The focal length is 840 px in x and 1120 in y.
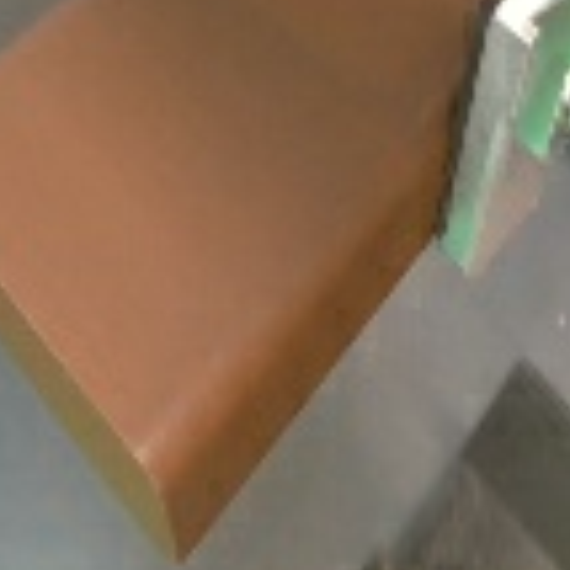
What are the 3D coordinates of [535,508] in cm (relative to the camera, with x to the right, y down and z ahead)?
(9.9, 6.6, 33.5)

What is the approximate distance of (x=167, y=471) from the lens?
10.3 centimetres

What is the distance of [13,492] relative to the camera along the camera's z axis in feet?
1.095

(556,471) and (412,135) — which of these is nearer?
(412,135)

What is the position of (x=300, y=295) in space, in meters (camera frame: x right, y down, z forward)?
(0.002, 0.001, 0.114)

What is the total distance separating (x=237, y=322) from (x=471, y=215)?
42 mm

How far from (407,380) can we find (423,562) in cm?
6.2

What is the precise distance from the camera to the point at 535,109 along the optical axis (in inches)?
4.46

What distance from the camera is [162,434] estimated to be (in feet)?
0.339

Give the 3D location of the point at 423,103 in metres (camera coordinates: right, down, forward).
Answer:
(0.021, -0.021, 0.127)

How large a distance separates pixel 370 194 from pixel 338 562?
23.3cm

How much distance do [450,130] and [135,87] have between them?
0.161 feet

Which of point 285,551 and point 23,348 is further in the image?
point 285,551

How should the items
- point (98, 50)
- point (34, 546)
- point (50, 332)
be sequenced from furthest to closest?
point (34, 546) → point (98, 50) → point (50, 332)

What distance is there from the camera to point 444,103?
0.417ft

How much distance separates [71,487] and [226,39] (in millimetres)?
235

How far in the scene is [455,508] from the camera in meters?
0.339

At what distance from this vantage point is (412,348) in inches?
14.67

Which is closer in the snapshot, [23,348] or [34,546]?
[23,348]

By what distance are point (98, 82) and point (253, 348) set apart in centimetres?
4.2

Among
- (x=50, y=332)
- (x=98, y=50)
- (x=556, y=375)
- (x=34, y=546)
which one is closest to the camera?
(x=50, y=332)

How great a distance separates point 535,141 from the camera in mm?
117

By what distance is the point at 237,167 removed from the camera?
122mm
